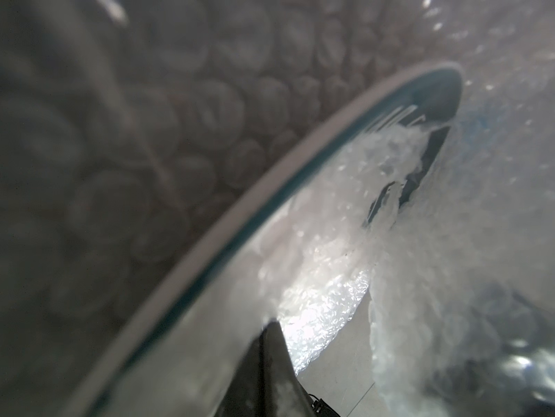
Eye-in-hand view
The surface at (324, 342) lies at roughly seventeen centimetres from the camera.
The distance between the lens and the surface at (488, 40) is seven centimetres.
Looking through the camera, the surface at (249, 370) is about seven centimetres away.
